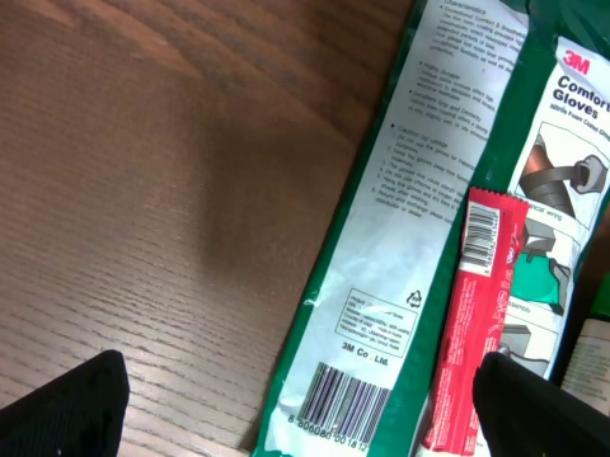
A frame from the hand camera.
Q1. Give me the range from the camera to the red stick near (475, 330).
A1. I'd estimate 19.1 centimeters.

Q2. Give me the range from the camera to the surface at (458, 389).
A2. I'd estimate 18.9 centimeters.

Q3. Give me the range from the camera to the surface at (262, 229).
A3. I'd estimate 19.8 centimeters.

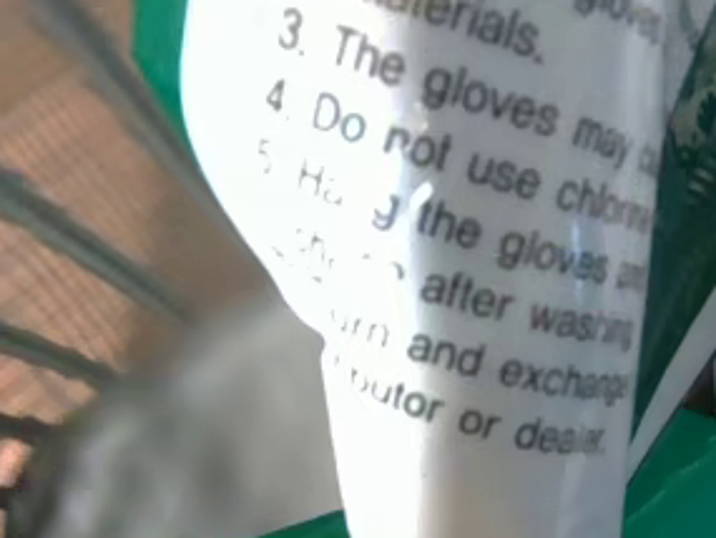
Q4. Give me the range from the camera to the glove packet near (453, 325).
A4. I'd estimate 6.5 centimeters.

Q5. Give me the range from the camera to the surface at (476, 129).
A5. I'd estimate 6.2 centimeters.

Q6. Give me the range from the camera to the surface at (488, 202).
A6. I'd estimate 6.3 centimeters.

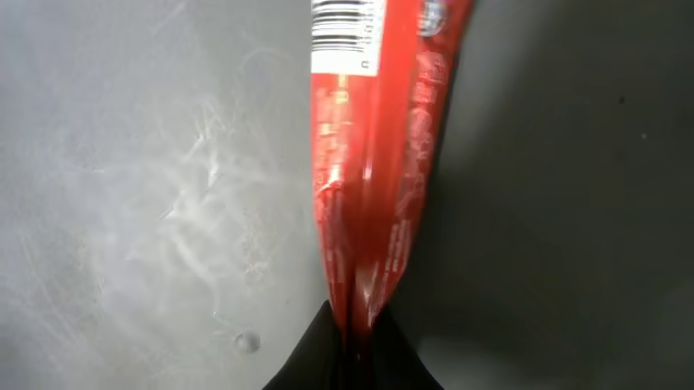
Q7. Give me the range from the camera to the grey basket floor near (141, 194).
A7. I'd estimate 8.8 centimeters.

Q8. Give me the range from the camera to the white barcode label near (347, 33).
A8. I'd estimate 7.2 centimeters.

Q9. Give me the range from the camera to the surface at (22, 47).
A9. I'd estimate 8.1 centimeters.

